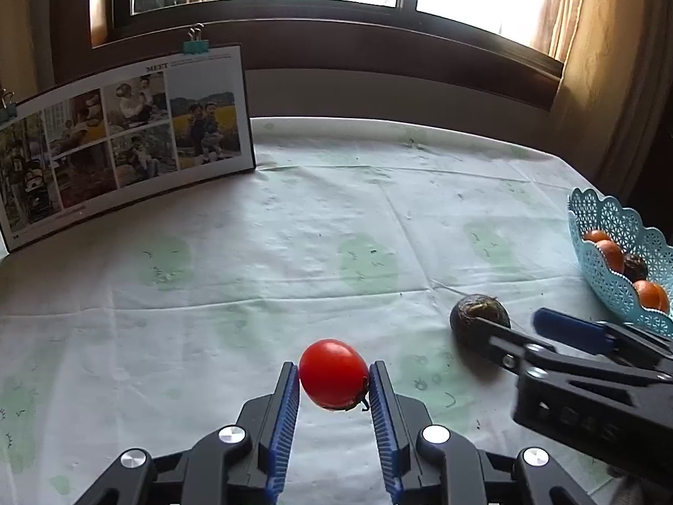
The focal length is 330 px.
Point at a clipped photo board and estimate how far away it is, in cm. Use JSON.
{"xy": [121, 141], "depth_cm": 25.0}
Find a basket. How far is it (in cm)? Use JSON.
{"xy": [607, 217], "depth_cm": 29.5}
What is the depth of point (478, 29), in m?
0.636
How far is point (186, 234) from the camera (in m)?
0.253
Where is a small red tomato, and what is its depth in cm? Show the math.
Pixel: (333, 374)
Edges: (334, 339), (334, 410)
Apparent size = 410 - 339 = 71 px
True size ≈ 2.7 cm
Distance from the camera = focal length * true size / apparent size = 330 * 2.7 / 71 = 12.5 cm
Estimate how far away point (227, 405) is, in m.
0.159
